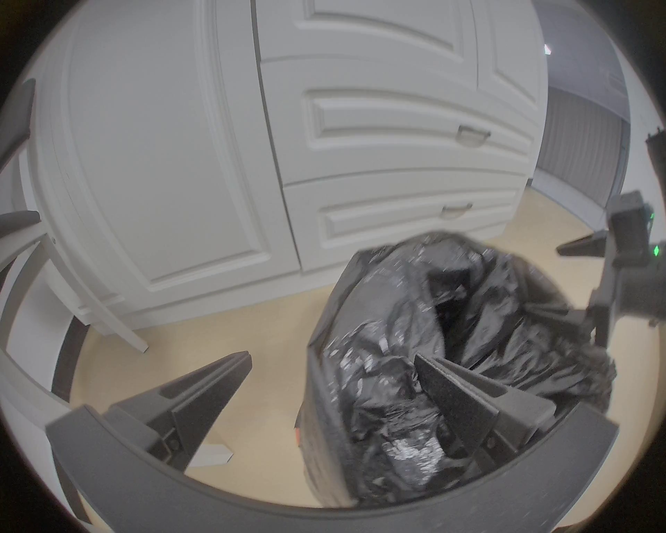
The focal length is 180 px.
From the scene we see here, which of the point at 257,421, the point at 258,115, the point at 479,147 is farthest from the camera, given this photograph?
the point at 479,147

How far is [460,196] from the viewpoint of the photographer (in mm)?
367

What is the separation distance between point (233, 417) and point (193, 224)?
1.133 feet

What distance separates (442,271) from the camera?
136mm

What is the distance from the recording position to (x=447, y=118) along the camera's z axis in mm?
237

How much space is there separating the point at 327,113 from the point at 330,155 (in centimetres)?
6.3

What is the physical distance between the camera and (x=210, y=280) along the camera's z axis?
1.068 ft

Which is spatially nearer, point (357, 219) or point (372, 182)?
point (372, 182)

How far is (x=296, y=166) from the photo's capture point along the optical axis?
0.244 m

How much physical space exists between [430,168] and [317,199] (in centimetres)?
23.5

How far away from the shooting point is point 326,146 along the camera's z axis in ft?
0.778

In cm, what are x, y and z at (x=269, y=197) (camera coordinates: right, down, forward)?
(-10.0, -11.0, 26.4)

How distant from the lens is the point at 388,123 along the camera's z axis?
23.1cm

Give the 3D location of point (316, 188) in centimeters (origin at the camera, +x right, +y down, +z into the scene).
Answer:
(-2.6, -12.7, 27.6)

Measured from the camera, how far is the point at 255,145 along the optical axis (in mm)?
208

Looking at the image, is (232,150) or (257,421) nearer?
(232,150)

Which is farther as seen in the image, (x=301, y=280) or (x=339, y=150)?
(x=301, y=280)

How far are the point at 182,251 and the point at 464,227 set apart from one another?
69.3 centimetres

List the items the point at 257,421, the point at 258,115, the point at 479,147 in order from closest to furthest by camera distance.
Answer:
the point at 258,115 → the point at 257,421 → the point at 479,147

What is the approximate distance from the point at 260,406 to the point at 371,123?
50.5 centimetres

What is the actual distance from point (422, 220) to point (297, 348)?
39.3cm

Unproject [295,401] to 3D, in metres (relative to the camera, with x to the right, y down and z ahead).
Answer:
(-0.064, 0.232, 0.263)

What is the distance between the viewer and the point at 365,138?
0.791 feet
